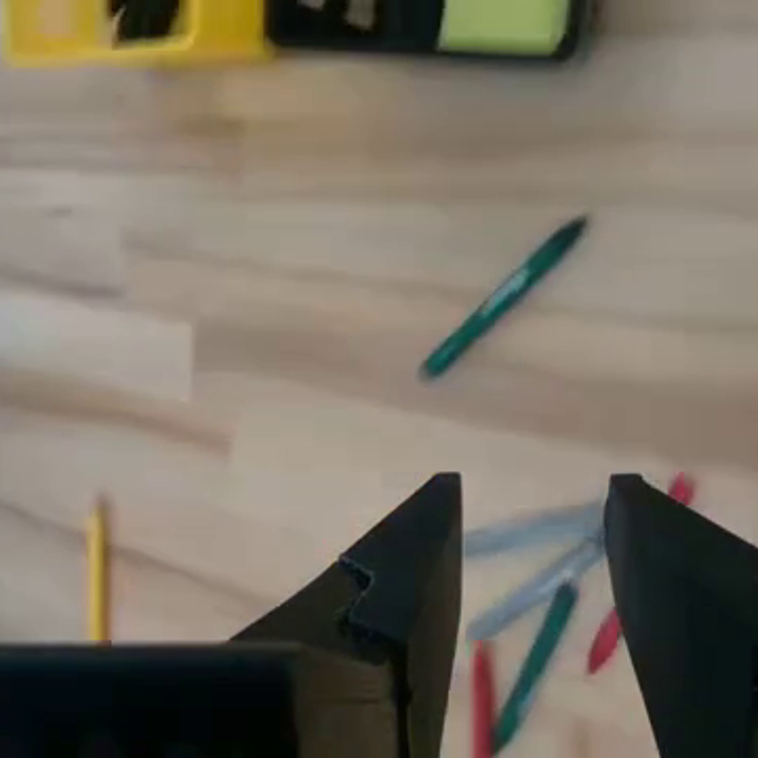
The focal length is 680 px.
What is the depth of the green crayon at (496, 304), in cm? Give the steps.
Real span ≈ 8.9 cm
Endpoints: (425, 375), (586, 217)
Span in the image = √((586 − 425)² + (375 − 217)²) = 226 px
Depth = focal length × real span / span in the image = 680 × 8.9 / 226 = 26.8 cm
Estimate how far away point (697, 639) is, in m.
0.074
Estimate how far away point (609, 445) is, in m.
0.254
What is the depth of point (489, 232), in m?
0.263
